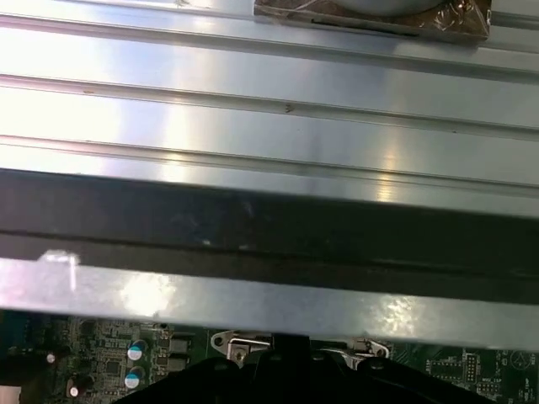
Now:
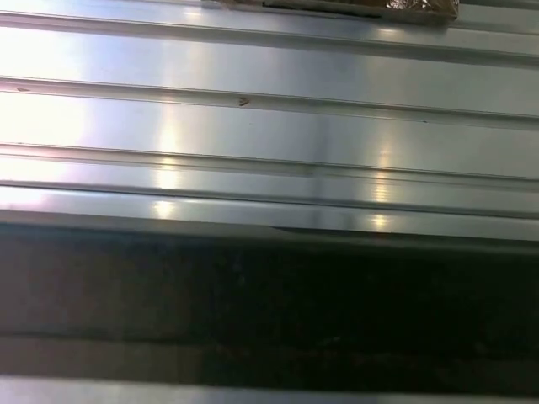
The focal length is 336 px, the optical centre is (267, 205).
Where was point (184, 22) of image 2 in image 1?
[234, 34]
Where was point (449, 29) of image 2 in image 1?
[479, 49]
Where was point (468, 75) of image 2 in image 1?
[494, 91]
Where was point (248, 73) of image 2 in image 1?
[293, 83]
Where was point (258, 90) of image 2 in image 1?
[301, 99]
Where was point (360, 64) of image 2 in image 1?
[395, 78]
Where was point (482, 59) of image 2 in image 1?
[508, 76]
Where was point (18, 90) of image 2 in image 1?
[83, 92]
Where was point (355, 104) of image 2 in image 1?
[390, 115]
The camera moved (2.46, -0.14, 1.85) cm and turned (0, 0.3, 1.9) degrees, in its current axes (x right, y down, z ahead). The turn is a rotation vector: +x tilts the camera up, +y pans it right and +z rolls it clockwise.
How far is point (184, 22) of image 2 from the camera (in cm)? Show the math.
Same point in image 1: (234, 34)
Lens distortion: small
Corrected for the turn = (234, 34) rotated by (0, -0.3, -1.9) degrees = (227, 35)
Parallax in x = 227 - 184 = 43 px
Pixels from centre = 227 - 267 = -40 px
Depth = (focal length × move right - pixels from centre × move ahead) / parallax = (336 × 2.46 - (-40) × 1.85) / 43 = (826.56 - (-74)) / 43 = 900.56 / 43 = 20.9 cm
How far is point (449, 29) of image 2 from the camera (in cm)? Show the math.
Same point in image 1: (479, 49)
Lens distortion: small
Corrected for the turn = (479, 49) rotated by (0, -0.3, -1.9) degrees = (471, 43)
Parallax in x = 471 - 449 = 22 px
Pixels from centre = 471 - 267 = 204 px
Depth = (focal length × move right - pixels from centre × move ahead) / parallax = (336 × 2.46 - 204 × 1.85) / 22 = (826.56 - 377.4) / 22 = 449.16 / 22 = 20.4 cm
